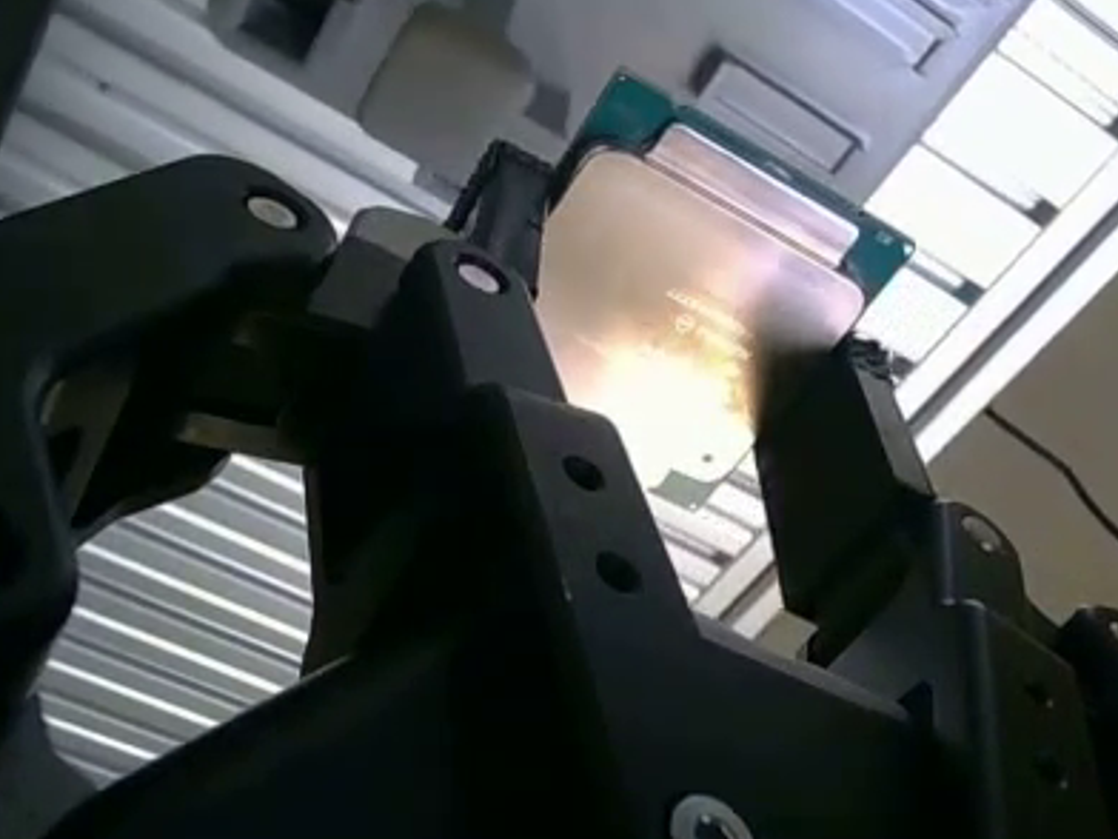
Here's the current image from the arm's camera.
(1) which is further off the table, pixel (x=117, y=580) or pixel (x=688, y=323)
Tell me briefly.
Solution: It's pixel (x=688, y=323).
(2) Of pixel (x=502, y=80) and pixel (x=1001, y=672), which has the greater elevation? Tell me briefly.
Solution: It's pixel (x=1001, y=672).
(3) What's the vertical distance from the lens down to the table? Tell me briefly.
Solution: The camera is at 357 mm.
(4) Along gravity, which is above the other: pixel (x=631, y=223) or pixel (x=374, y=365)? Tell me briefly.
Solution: It's pixel (x=374, y=365).
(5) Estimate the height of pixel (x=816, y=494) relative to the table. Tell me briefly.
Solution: It's 256 mm up.
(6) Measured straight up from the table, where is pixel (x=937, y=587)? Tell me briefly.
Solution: It's 283 mm up.
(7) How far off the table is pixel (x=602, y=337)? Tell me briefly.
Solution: It's 241 mm up.
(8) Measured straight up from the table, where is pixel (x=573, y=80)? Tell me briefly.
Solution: Its height is 0 mm.
